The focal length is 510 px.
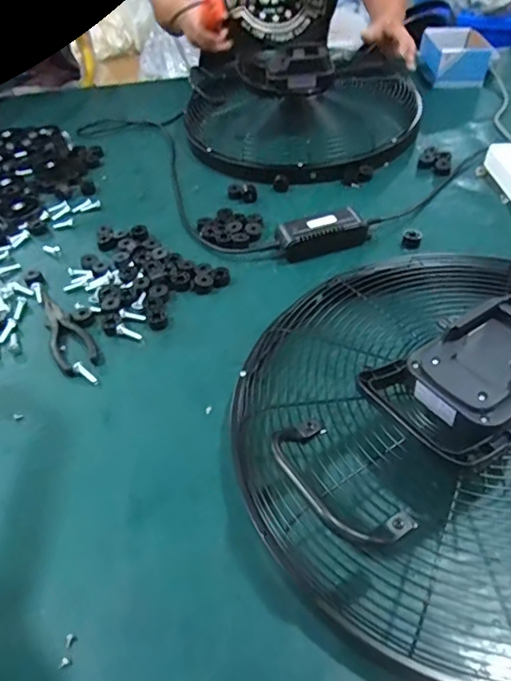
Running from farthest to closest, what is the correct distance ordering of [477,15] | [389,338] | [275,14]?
[477,15]
[275,14]
[389,338]

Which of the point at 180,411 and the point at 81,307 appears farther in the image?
the point at 81,307

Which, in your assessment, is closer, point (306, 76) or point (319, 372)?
point (319, 372)

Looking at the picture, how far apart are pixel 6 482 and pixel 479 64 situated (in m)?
1.18

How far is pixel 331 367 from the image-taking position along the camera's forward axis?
491 millimetres

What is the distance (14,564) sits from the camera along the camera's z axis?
435mm

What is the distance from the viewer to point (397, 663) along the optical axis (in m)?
0.36

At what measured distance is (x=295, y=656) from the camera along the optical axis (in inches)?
14.53

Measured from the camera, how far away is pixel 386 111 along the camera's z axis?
961 mm

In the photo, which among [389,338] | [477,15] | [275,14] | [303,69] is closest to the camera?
[389,338]

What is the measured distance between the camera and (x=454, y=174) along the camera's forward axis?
846mm

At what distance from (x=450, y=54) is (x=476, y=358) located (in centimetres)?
91.0

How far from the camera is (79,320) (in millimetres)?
636

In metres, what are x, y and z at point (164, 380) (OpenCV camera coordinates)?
(-0.102, 0.045, 0.567)

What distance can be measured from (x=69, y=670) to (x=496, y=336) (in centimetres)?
42.2

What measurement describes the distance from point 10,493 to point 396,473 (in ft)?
1.19

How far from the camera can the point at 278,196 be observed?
84.3 centimetres

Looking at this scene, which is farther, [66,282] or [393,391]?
[66,282]

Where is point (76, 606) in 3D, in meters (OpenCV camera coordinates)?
(-0.144, 0.215, 0.407)

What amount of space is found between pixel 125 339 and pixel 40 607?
29.9 centimetres

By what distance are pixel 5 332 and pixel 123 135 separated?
578 millimetres

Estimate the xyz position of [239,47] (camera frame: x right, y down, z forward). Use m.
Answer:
(-0.041, -0.767, 1.319)

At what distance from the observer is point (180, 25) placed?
1.11m
